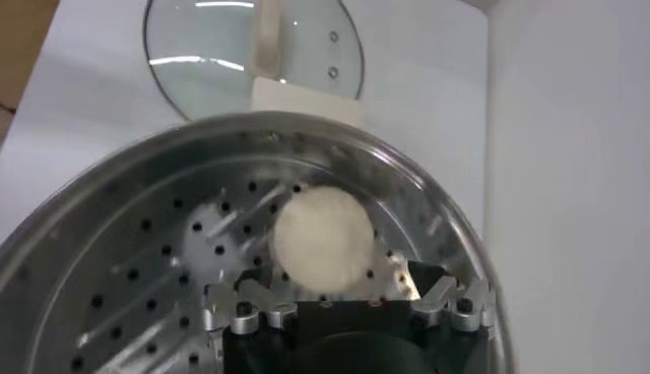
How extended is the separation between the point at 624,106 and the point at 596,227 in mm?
139

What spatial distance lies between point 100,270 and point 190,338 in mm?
74

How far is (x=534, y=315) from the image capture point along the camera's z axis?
0.414 metres

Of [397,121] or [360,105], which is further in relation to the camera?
[397,121]

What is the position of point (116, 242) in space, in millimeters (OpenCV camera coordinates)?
(-141, 33, 222)

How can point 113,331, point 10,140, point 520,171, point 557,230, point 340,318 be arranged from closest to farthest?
point 340,318 < point 113,331 < point 10,140 < point 557,230 < point 520,171

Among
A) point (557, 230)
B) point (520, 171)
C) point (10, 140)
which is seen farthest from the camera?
point (520, 171)

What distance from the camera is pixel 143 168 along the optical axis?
215mm

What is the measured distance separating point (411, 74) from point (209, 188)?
392 mm

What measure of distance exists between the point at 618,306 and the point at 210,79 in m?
0.518

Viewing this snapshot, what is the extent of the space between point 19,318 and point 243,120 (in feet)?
0.533

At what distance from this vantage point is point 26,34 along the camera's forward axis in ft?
3.310

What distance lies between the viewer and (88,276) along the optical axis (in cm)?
21.2

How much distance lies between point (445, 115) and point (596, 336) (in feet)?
1.105

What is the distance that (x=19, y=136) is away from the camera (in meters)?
0.348

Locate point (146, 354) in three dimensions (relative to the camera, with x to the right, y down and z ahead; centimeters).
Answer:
(-11.8, 10.5, 21.6)

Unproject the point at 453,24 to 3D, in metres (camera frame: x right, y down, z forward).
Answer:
(0.215, -0.287, 0.567)

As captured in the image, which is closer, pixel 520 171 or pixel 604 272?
pixel 604 272

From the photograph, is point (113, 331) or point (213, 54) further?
point (213, 54)

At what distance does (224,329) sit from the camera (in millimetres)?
147

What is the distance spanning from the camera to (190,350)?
0.734 feet

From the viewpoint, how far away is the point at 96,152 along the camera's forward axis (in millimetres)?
366

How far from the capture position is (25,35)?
100.8cm
